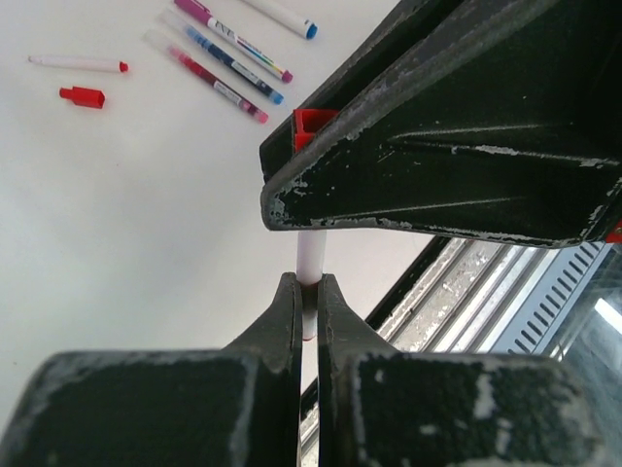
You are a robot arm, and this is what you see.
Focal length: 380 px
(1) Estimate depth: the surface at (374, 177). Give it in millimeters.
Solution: 96 millimeters
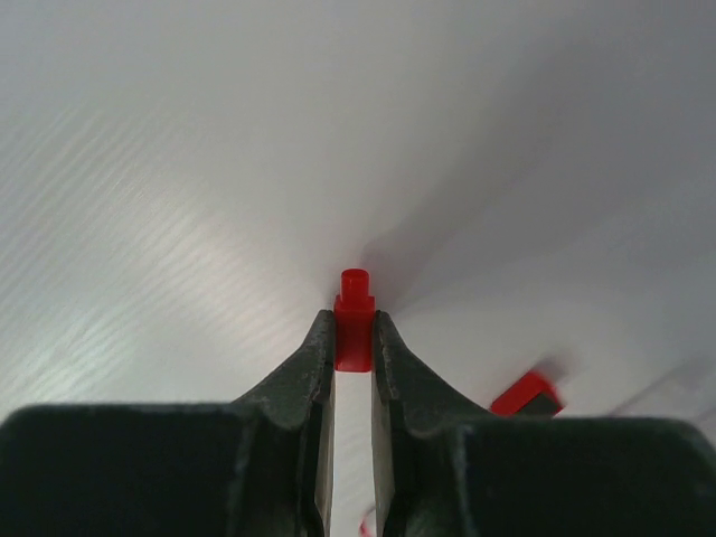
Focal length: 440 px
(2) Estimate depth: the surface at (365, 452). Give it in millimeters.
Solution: 178 millimeters
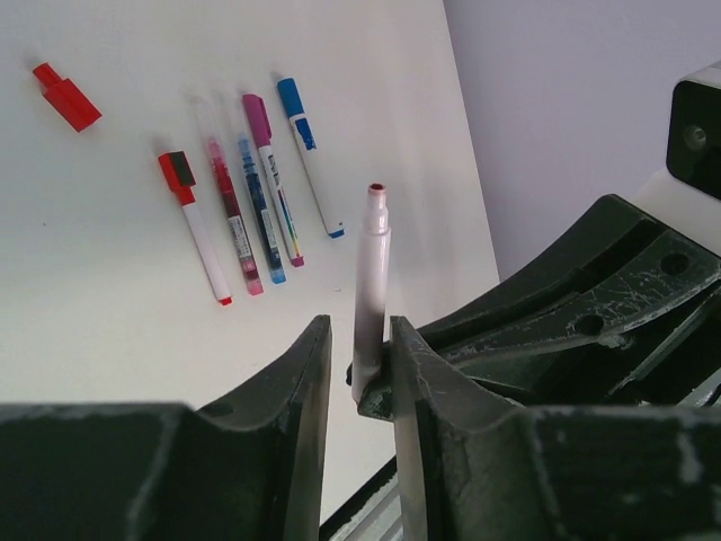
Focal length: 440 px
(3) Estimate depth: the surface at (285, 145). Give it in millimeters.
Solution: 375 millimeters
